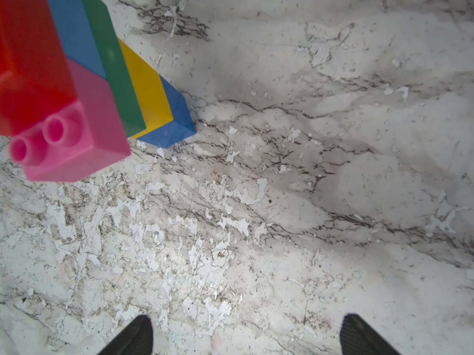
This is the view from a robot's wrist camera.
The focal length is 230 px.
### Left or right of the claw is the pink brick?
Should be left.

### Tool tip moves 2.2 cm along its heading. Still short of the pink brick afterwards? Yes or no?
no

